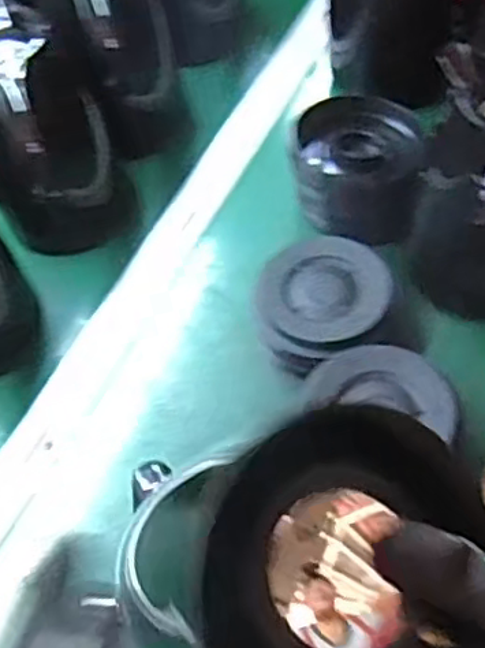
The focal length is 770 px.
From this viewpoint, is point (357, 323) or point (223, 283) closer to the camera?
point (357, 323)

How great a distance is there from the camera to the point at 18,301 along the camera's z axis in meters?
0.69

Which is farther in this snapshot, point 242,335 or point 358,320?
point 242,335

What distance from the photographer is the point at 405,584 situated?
11.28 inches

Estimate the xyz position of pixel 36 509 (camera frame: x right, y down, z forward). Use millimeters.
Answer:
(-171, 154, 648)

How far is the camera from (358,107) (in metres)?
0.71

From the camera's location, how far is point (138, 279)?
0.72 meters

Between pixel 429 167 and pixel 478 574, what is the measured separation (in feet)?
1.36

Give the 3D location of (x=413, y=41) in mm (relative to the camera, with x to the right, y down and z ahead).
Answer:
(167, -275, 758)

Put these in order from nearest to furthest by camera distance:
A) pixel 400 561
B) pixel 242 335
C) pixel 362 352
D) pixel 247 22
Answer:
1. pixel 400 561
2. pixel 362 352
3. pixel 242 335
4. pixel 247 22

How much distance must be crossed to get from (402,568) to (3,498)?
0.44m

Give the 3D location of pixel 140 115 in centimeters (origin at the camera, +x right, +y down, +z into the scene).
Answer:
(-10.0, -20.5, 77.9)

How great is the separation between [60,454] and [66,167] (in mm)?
249

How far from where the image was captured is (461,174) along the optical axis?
0.60 metres

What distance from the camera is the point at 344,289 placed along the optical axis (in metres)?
0.65

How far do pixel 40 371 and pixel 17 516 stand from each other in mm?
140

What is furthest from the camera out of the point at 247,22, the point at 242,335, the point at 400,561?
the point at 247,22

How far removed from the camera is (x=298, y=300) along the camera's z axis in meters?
0.65

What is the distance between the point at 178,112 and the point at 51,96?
170 millimetres

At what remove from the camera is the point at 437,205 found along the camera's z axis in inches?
24.65

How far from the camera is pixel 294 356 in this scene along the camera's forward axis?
0.63 meters

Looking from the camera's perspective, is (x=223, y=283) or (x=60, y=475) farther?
(x=223, y=283)
